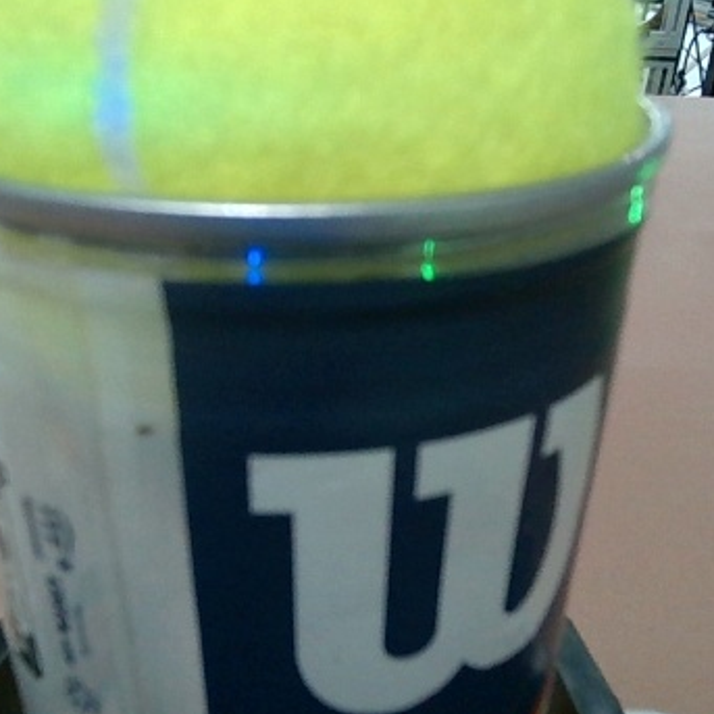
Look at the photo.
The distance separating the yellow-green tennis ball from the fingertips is 13.4 cm.
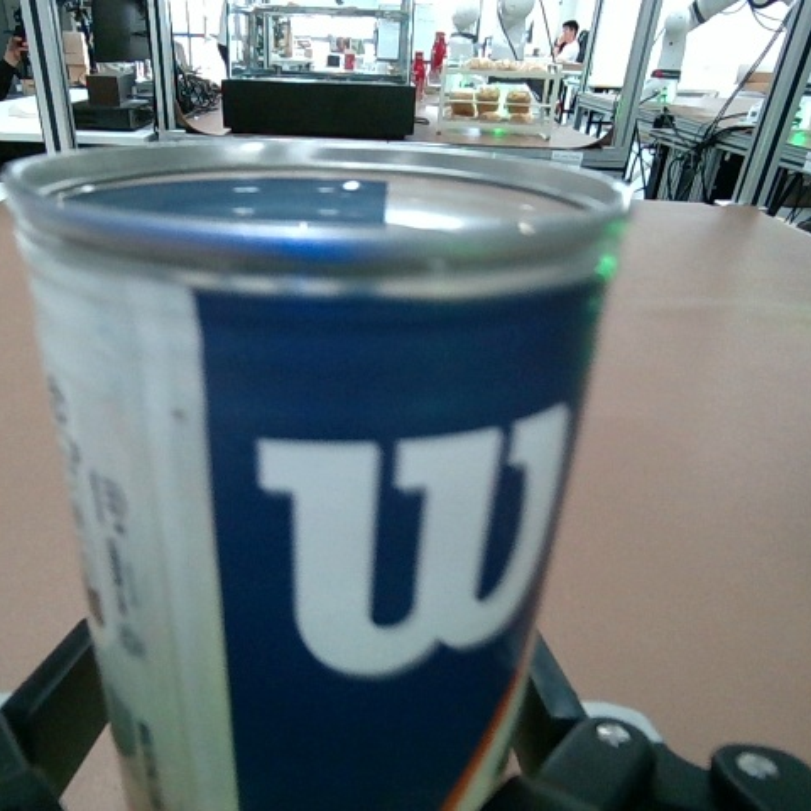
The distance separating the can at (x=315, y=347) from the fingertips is 11.7 cm.
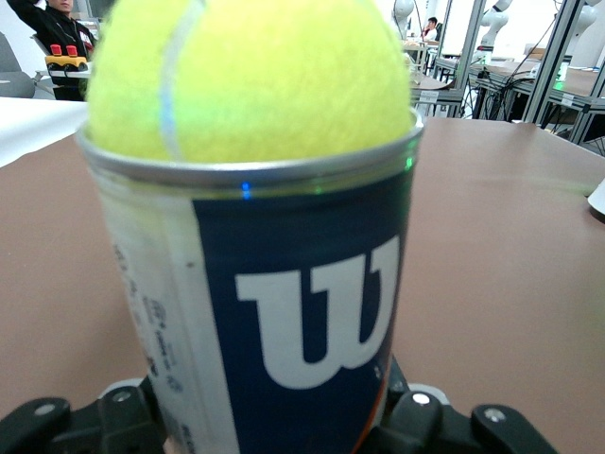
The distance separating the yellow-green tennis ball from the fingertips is 13.4 cm.
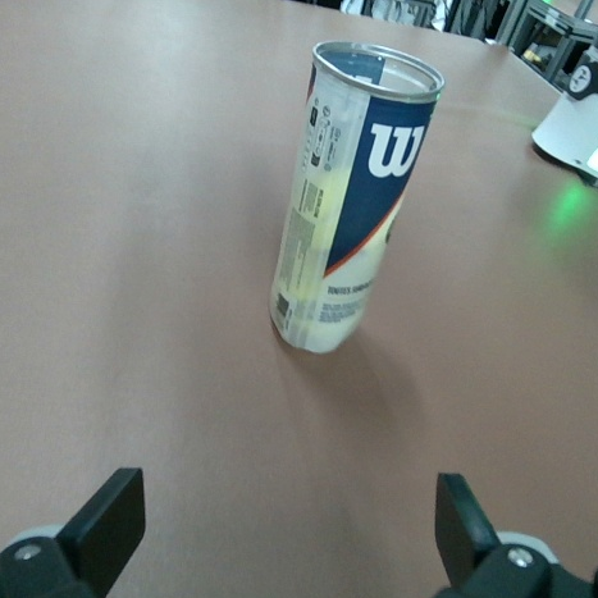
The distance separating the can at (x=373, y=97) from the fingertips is 20.6 cm.
